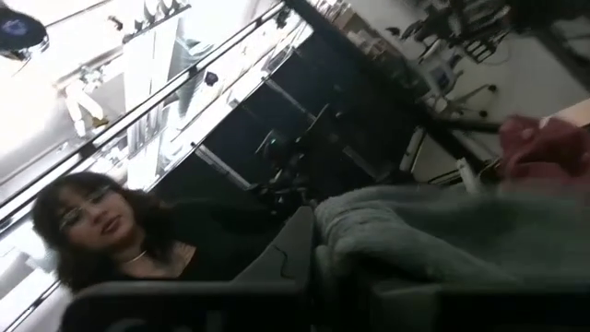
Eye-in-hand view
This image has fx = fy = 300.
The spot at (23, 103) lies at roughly 1.82 meters from the camera.
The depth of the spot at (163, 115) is 2.58 meters.
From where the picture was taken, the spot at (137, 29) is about 2.17 meters away.
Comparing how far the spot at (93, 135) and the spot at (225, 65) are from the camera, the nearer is the spot at (93, 135).
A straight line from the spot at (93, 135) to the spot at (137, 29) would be 0.85 meters long.
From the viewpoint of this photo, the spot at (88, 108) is 2.08 meters away.
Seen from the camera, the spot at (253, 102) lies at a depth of 2.67 meters.
